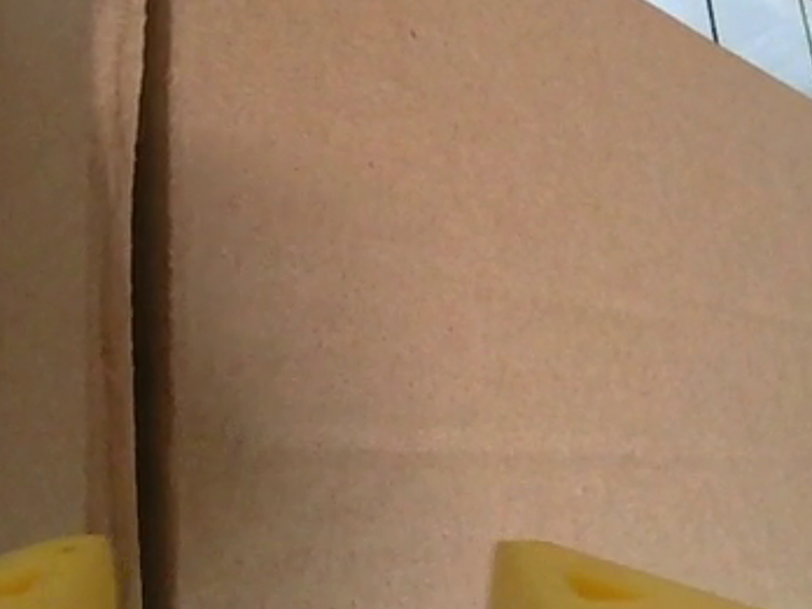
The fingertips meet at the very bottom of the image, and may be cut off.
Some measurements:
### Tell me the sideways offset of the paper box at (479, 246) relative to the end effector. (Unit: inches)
1.3 inches right

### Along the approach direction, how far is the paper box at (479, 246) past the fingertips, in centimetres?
roughly 8.1 centimetres

